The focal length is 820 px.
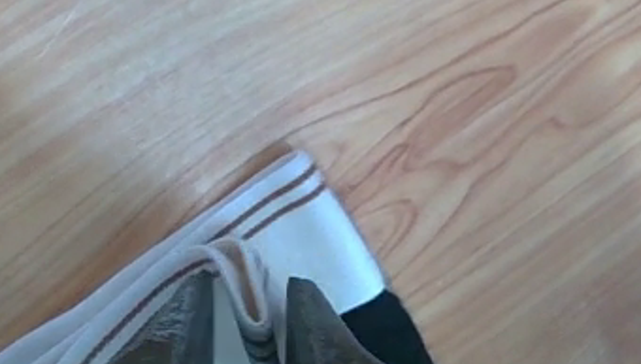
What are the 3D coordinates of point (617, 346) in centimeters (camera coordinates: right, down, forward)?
(7.8, 4.3, 22.1)

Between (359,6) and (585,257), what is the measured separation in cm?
9.0

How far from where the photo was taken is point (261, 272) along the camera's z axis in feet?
0.535

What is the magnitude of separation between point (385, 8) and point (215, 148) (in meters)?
0.045

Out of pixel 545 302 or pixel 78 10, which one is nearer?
pixel 78 10

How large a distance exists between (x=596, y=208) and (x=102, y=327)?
12.3cm

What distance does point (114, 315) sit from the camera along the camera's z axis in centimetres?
15.3

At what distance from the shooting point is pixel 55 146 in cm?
14.4

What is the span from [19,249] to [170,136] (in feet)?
0.114

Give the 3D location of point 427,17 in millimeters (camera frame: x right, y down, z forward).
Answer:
(22, -34, 173)

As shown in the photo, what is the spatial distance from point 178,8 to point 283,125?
31mm

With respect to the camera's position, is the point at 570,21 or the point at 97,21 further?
the point at 570,21

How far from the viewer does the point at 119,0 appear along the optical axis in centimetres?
14.4

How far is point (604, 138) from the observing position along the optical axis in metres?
0.202

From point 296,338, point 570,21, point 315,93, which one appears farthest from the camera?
point 570,21

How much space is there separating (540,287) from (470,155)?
0.042 metres

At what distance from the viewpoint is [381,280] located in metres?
0.181

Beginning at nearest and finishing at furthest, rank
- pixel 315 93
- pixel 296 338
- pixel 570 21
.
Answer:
1. pixel 296 338
2. pixel 315 93
3. pixel 570 21

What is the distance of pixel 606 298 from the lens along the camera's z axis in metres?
0.215

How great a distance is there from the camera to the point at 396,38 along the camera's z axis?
17.1 centimetres

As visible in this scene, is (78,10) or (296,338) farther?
(78,10)

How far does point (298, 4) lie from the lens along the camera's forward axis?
0.159 metres

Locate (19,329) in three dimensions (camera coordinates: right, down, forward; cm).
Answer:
(-5.6, 2.8, 14.8)
